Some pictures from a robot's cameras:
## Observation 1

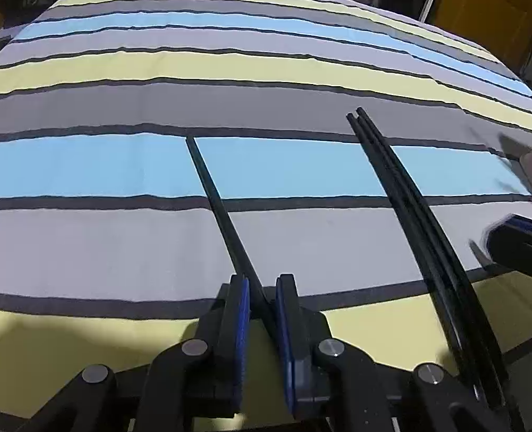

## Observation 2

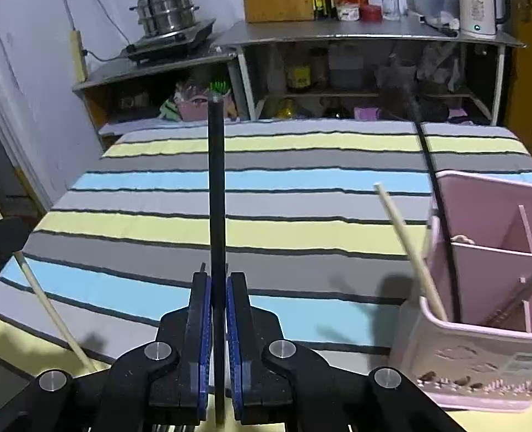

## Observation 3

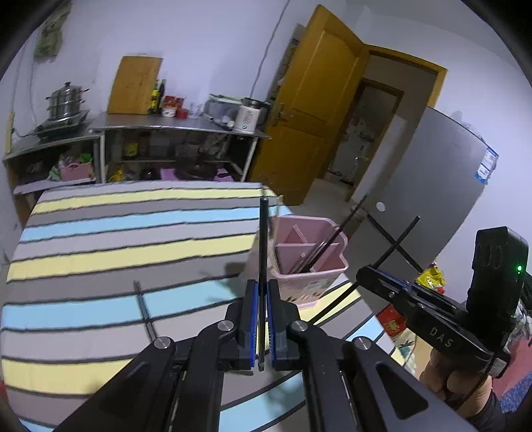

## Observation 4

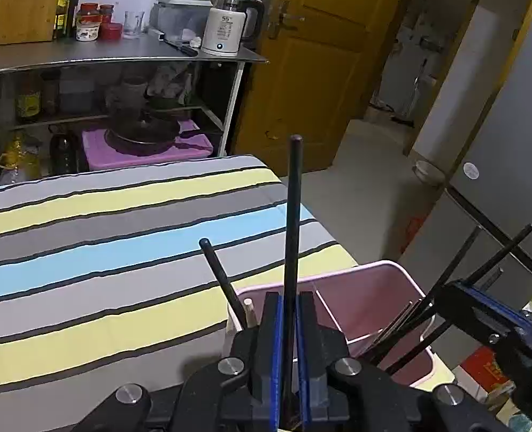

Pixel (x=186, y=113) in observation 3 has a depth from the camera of 1.213 metres.
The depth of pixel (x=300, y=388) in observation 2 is 0.070 metres.
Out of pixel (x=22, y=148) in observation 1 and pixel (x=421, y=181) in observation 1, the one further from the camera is pixel (x=421, y=181) in observation 1.
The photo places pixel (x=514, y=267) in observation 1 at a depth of 0.116 metres.
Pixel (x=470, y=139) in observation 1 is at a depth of 0.230 metres.
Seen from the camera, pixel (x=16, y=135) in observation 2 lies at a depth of 1.040 metres.
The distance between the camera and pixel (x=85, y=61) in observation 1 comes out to 0.206 metres.
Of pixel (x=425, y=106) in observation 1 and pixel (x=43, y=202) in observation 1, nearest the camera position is pixel (x=43, y=202) in observation 1.
